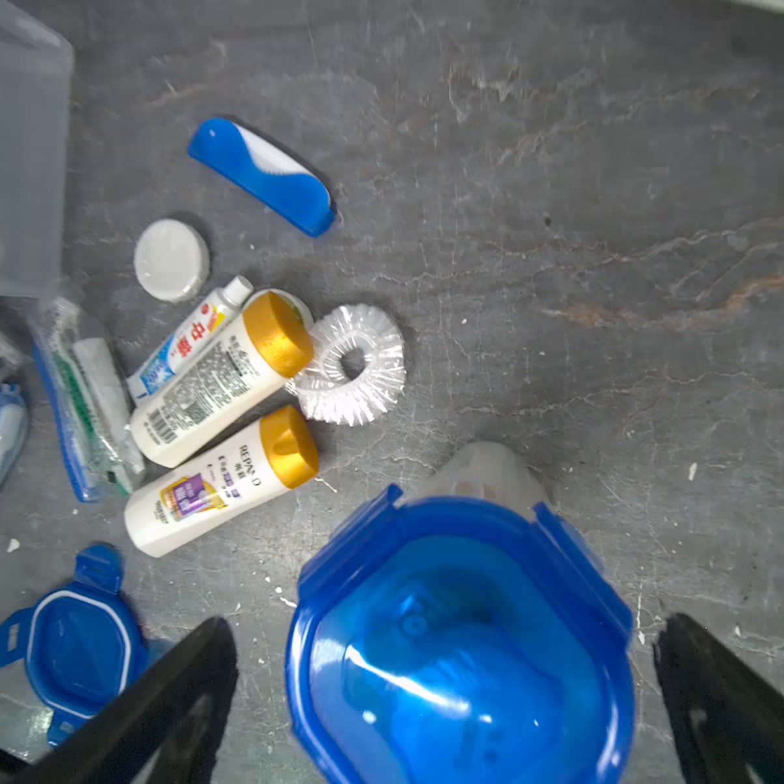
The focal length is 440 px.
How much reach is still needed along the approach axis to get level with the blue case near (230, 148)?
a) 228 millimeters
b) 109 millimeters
a

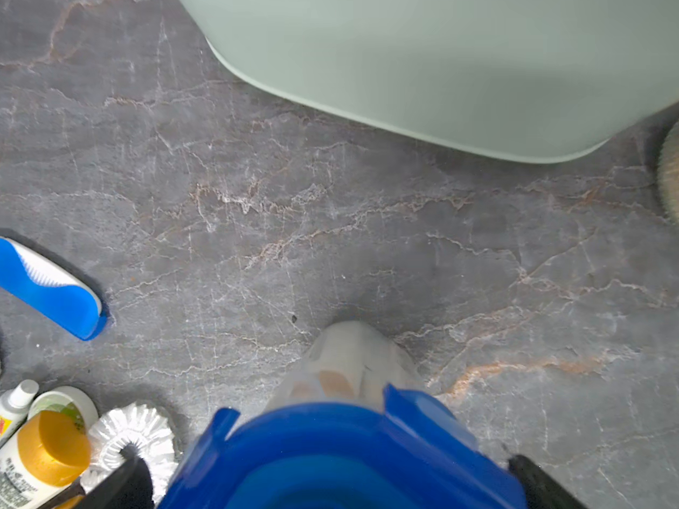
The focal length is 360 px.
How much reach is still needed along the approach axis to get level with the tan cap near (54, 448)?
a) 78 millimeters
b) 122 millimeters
a

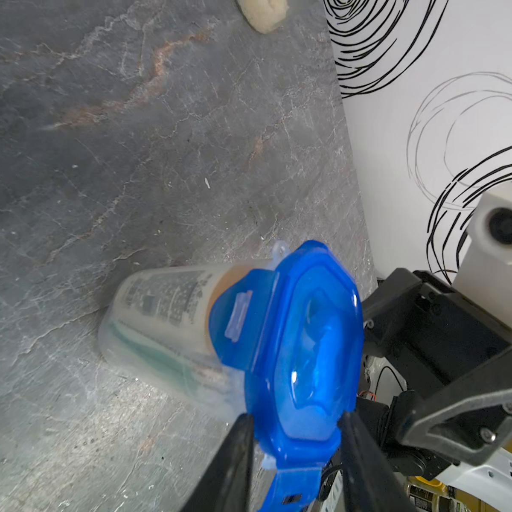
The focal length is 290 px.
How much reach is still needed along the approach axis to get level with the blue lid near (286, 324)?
17 millimeters

